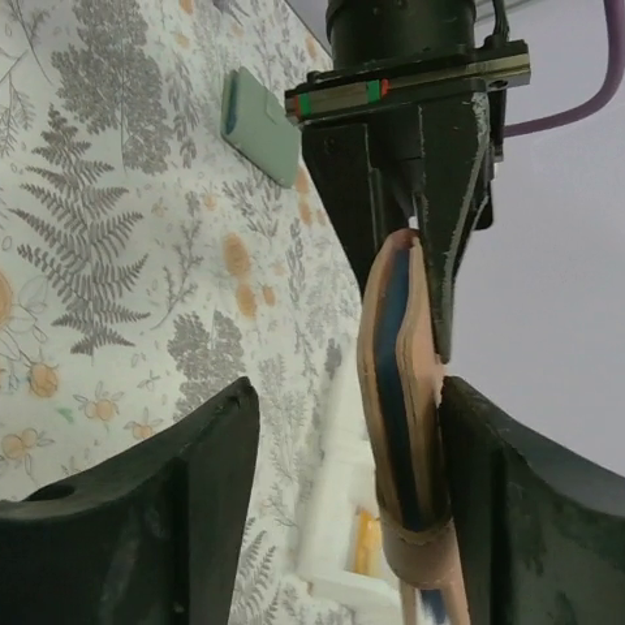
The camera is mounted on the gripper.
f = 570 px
lateral correction for the card holder near (x=258, y=129):
Left.
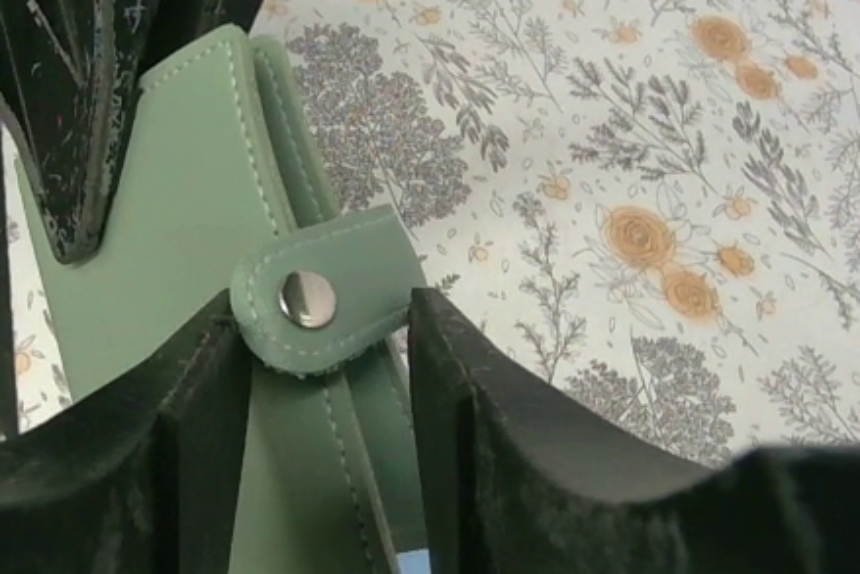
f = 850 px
lateral correction for the green wallet near (x=224, y=222):
Left.
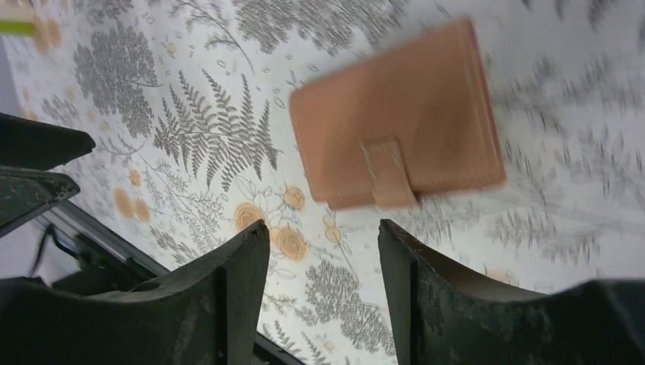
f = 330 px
lateral correction for the brown cover near (x=392, y=119):
Right.
